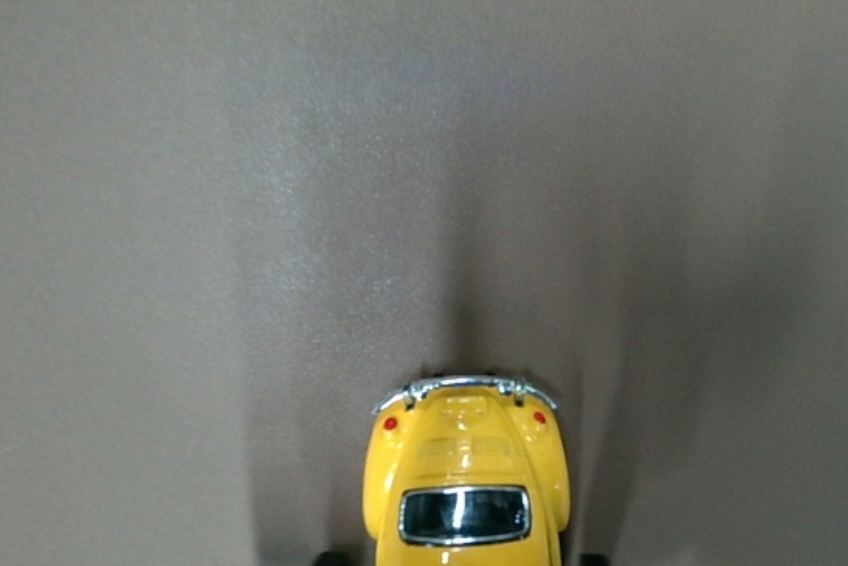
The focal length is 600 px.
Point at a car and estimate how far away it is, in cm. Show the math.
Pixel: (467, 504)
Edges: (375, 548), (558, 548)
Apparent size = 558 - 375 = 183 px
Real size ~ 3.7 cm
Depth = focal length * real size / apparent size = 600 * 3.7 / 183 = 12.1 cm
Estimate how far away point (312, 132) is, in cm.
12.9
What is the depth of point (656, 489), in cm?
15.0
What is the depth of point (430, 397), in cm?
13.0
